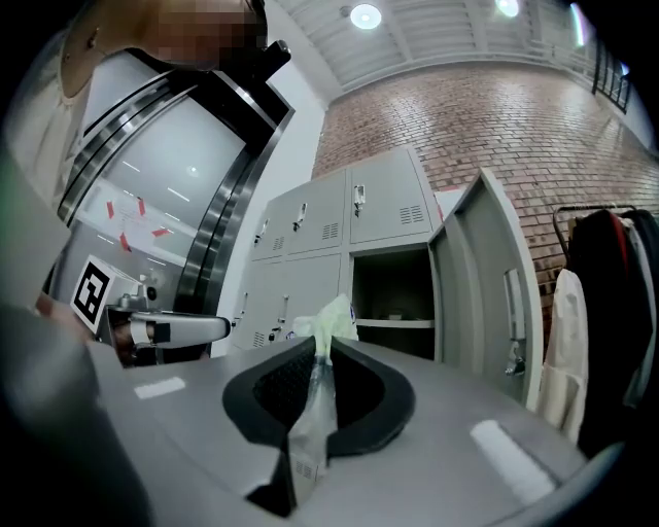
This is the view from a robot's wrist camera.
### Taking depth into account, what's the distance between the surface at (x=370, y=138) and the surface at (x=210, y=242)? Report lengths in millimeters. Reply in plain English.
Close to 1697 millimetres.

### Tell me which of the surface at (x=257, y=277) and the surface at (x=323, y=156) sits nearer to the lens. Reply in plain English.
It's the surface at (x=257, y=277).

### For this image, determine the depth of the surface at (x=425, y=221). Report lengths in millimeters. Reply in plain English.
Close to 409 millimetres.

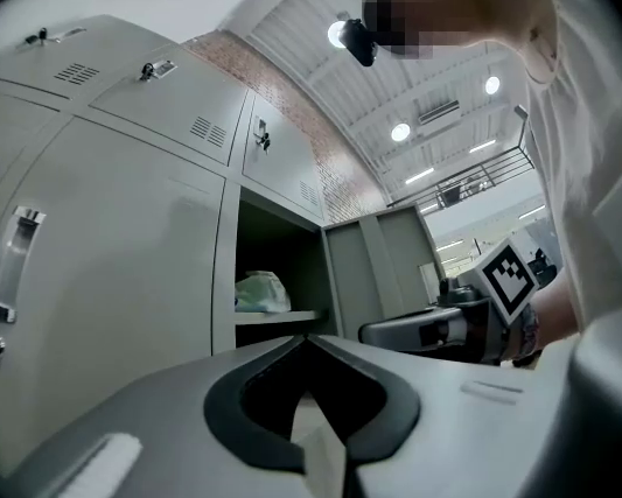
### Taking depth into account, what's the distance between the surface at (x=210, y=121) and the surface at (x=368, y=287)? Report lengths in millimeters. Reply in plain English.
Close to 487 millimetres.

### For this image, determine the depth of the surface at (x=193, y=106). Report lengths in millimeters. Reply in plain English.
Close to 250 millimetres.

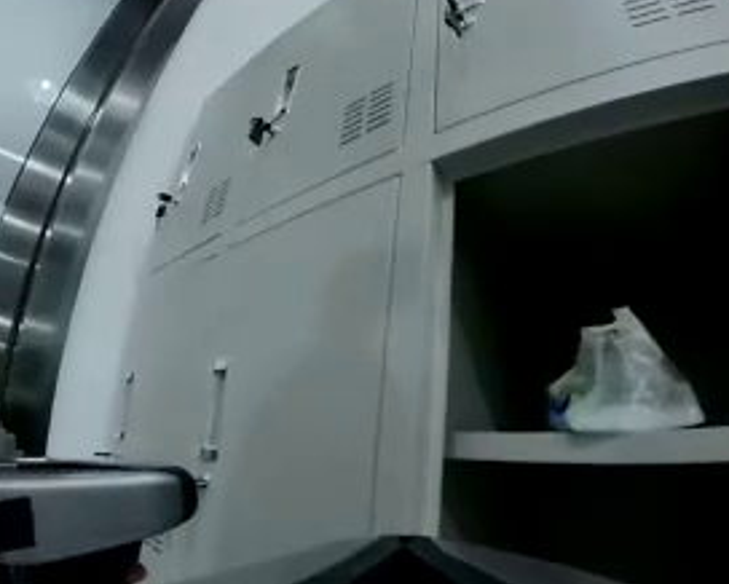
### Taking depth into account, what's the distance between the surface at (x=443, y=499) and the surface at (x=304, y=446)? Report lengths in millimeters. Reply in plain English.
Close to 119 millimetres.

### For this image, determine the depth of the surface at (x=274, y=210). Report lengths in millimeters. Reply in plain English.
Close to 463 millimetres.

